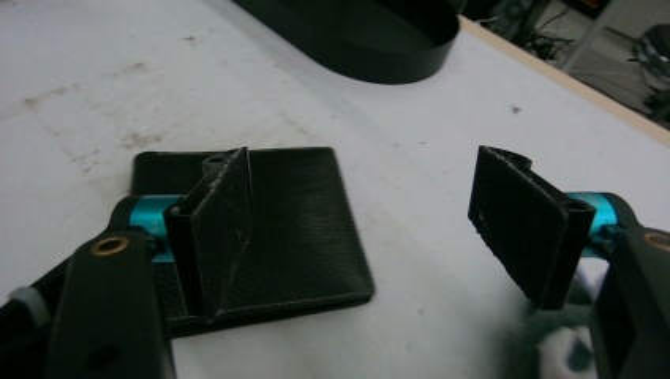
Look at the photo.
What's the range from the camera to point (x=331, y=103), in millimetres? 256
Give the depth of the wallet at (x=301, y=229) relative to the camera. Give it in millimetres. 174
Quick one: depth of point (x=541, y=160), in millimetres? 255
Need depth of point (x=373, y=84) from the camera. Give it in millimetres. 280
Depth reading at point (x=195, y=338), in millimetres? 146
How far back from the lens is point (x=68, y=270), in millimetres? 62
